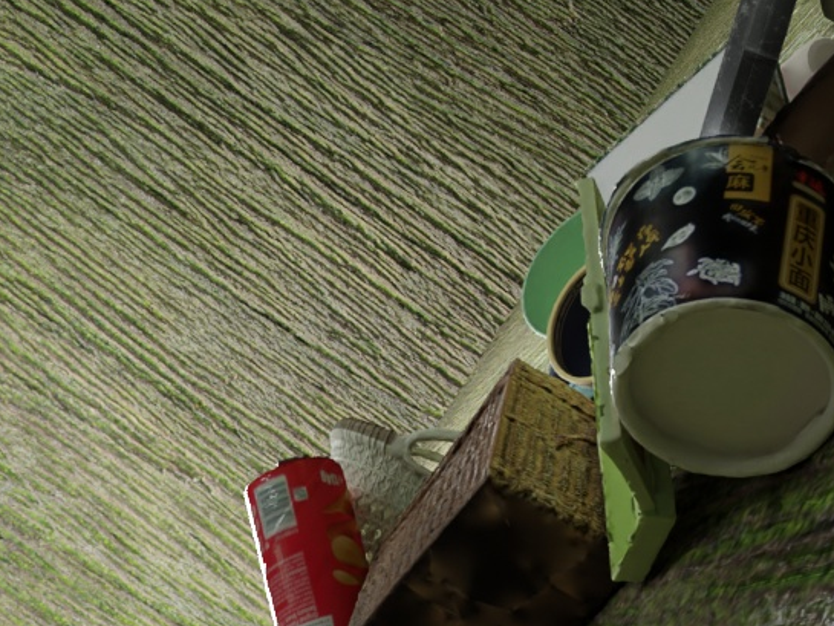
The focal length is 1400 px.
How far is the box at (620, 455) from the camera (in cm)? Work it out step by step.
Edges: (592, 178), (635, 583)
Actual size ≈ 22.2 cm
Size in pixels = sqrt((635 - 592)^2 + (583 - 178)^2) = 407 px
Depth = focal length * actual size / size in pixels = 1400 * 22.2 / 407 = 76.4 cm
